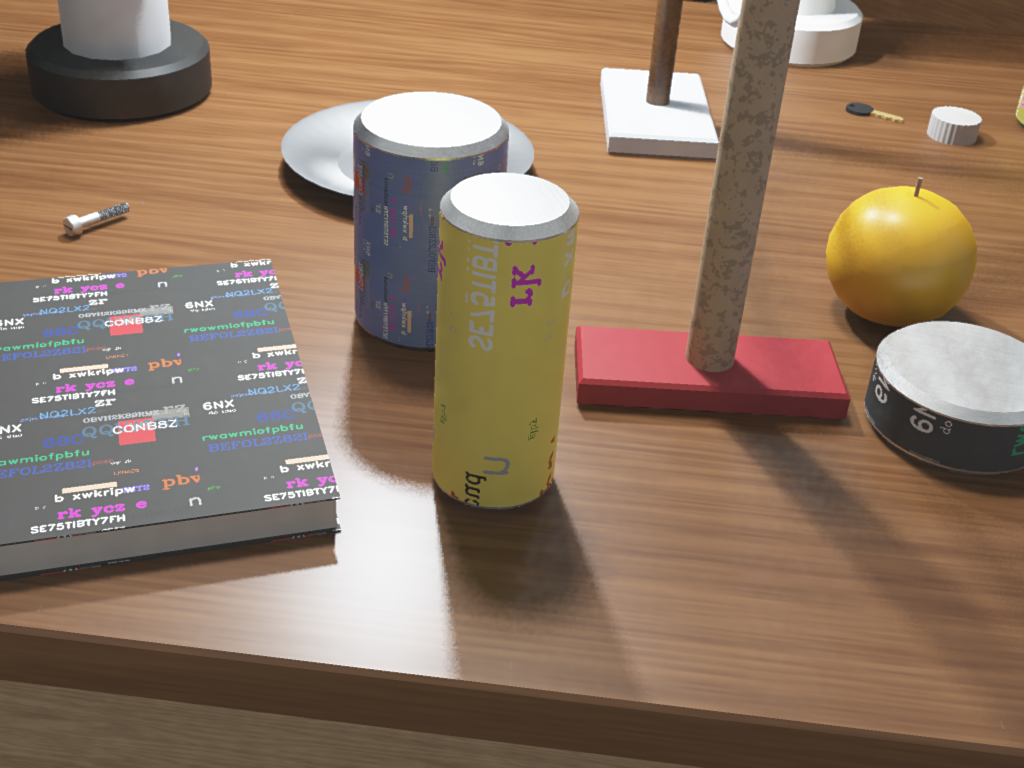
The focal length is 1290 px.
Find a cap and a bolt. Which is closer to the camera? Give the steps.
Cap: at (954, 126), depth ≈ 90.0 cm
Bolt: at (78, 224), depth ≈ 71.6 cm
Comparison: 71.6 < 90.0
Answer: bolt
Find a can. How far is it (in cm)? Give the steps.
Pixel: (501, 337)
Edge pixels: (500, 509), (510, 173)
Size in pixels = √((510 − 500)² + (509 − 173)²) = 336 px
Physical size ≈ 13.9 cm
Distance from the camera = focal length × physical size ÷ size in pixels = 1290 × 13.9 ÷ 336 = 53.4 cm
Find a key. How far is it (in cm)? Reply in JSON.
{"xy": [869, 111], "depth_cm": 94.4}
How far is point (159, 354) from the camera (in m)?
0.595
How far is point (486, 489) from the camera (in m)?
0.533
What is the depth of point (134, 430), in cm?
54.6
